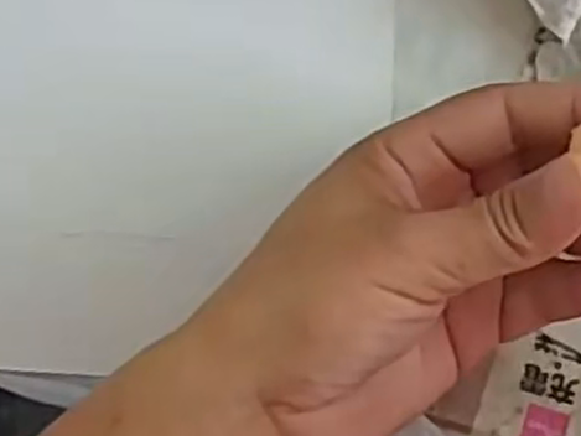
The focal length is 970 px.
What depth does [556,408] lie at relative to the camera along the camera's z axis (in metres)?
0.309

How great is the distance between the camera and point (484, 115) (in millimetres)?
271

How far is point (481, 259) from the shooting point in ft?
0.805

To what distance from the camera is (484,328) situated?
28.8 cm

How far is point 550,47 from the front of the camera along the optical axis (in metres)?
0.310

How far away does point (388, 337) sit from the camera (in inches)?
9.79

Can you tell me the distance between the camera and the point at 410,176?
0.274 metres
